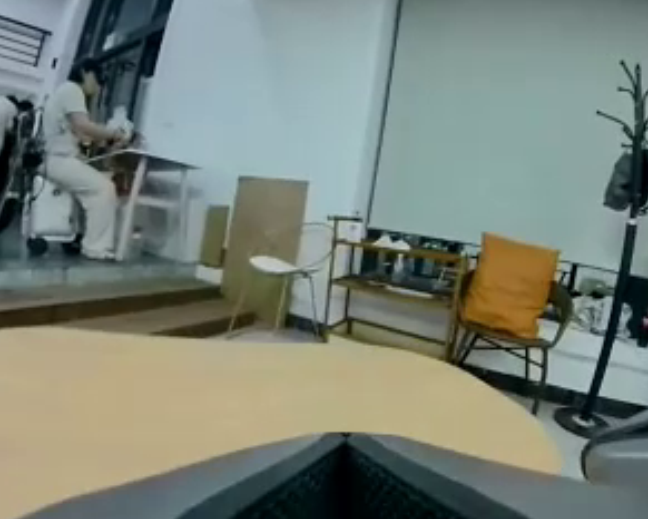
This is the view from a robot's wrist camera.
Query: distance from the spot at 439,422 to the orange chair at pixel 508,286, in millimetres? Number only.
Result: 1248
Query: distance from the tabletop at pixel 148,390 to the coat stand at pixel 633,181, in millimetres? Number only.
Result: 1879
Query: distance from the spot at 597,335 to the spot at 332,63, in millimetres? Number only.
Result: 2344
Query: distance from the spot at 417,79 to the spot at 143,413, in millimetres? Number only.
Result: 2348
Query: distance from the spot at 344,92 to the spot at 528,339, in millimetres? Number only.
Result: 1816
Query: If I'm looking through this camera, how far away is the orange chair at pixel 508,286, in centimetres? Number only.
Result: 148.2
